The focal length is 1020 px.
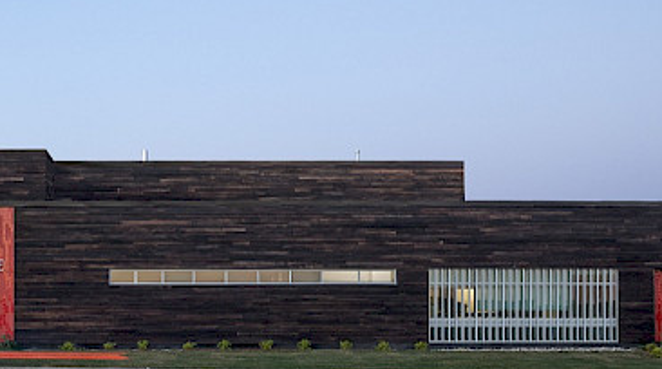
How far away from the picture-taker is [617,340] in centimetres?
4184

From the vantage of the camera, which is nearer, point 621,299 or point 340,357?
point 340,357

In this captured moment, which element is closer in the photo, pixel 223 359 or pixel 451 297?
pixel 223 359

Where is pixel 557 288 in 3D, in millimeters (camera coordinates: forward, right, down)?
(41733, 8789, 4154)

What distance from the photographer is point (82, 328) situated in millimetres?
38195

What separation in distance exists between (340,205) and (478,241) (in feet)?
18.5

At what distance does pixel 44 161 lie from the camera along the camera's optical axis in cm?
4216

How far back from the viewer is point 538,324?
41.3m

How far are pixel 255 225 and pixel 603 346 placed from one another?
568 inches

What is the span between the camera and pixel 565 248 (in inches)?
1646

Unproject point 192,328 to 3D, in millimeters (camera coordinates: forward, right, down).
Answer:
(38749, -5297, 5519)

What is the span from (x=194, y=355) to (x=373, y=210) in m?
10.2

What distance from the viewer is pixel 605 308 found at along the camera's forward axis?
41.9 metres

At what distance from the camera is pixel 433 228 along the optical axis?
40.8 meters

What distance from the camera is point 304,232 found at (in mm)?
39855

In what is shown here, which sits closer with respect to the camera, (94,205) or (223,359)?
(223,359)

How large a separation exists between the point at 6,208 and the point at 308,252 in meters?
11.9

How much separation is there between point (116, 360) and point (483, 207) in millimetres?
16571

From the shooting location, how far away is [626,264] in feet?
139

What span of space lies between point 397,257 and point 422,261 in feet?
3.27

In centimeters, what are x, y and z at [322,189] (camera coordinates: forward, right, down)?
(4996, -45, 25)
